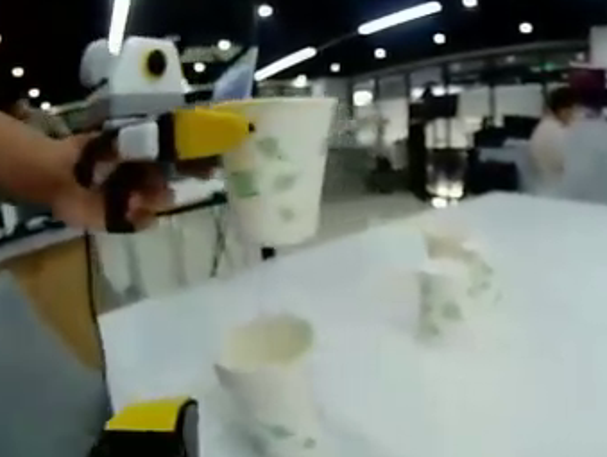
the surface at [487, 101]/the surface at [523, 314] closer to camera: surface at [523, 314]
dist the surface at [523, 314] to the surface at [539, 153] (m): 2.1
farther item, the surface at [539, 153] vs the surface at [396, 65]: surface at [396, 65]
